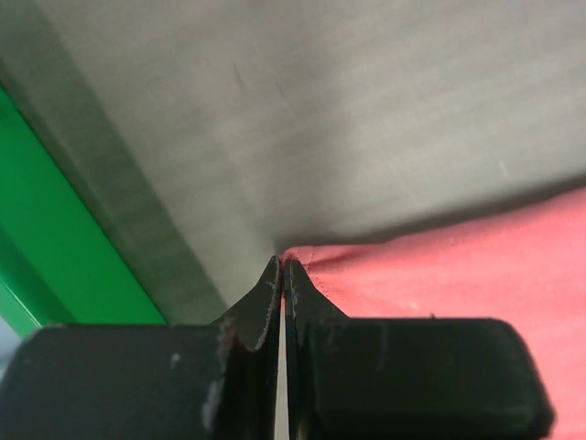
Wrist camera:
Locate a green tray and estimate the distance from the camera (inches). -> (46, 238), 5.1 in
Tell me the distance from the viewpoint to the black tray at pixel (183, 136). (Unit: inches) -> No black tray in view, so I can't say.
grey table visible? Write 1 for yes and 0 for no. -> 1
